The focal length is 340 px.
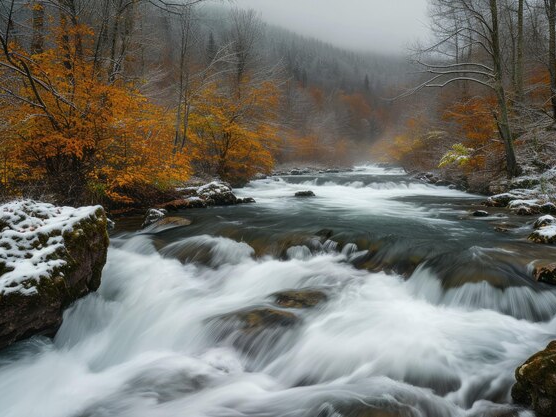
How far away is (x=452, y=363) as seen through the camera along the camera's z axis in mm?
3507

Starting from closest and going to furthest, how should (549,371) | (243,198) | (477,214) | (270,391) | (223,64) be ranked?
1. (549,371)
2. (270,391)
3. (477,214)
4. (243,198)
5. (223,64)

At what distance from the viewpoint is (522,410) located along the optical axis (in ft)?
9.07

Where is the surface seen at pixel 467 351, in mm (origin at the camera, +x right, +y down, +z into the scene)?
(2026, 1528, 3680)

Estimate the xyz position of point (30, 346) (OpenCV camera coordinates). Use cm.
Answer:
(-286, 160, 399)

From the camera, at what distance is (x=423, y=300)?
4818 millimetres

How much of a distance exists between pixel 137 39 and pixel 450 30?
485 inches

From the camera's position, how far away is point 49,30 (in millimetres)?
7976

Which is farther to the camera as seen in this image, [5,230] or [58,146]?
[58,146]

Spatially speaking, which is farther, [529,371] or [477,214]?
[477,214]

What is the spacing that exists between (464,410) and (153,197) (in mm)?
9640

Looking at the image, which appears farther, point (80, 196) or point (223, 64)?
point (223, 64)

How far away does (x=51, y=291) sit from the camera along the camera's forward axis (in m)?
4.00

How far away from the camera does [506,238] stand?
21.6ft

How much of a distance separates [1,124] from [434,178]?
20.1 m

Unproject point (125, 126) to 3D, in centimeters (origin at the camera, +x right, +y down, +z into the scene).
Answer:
(-351, -189, 796)

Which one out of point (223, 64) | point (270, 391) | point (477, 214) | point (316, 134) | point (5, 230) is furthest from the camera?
point (316, 134)

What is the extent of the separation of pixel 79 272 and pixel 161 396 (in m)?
2.16

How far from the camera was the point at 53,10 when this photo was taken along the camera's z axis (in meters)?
10.7

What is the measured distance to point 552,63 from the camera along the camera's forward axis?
12868mm

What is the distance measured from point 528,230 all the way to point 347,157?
4578 centimetres

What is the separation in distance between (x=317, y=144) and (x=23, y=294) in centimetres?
4078

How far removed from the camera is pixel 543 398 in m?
2.56
